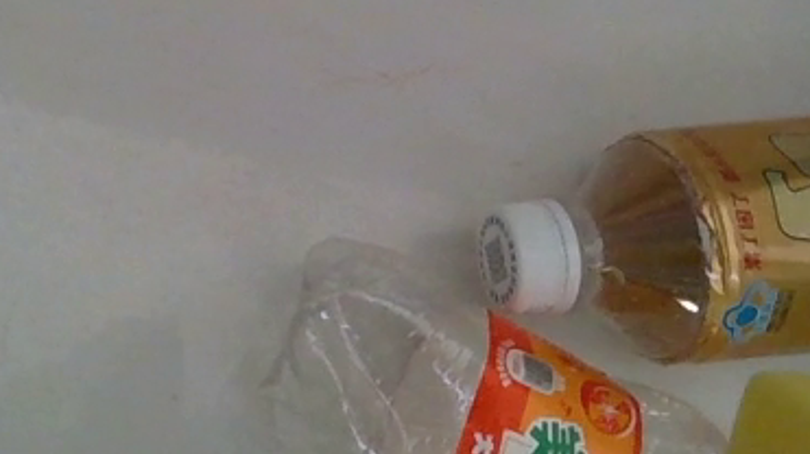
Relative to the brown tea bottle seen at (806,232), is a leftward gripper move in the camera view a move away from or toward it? away from
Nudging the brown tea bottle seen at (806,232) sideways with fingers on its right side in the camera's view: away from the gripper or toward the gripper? toward the gripper
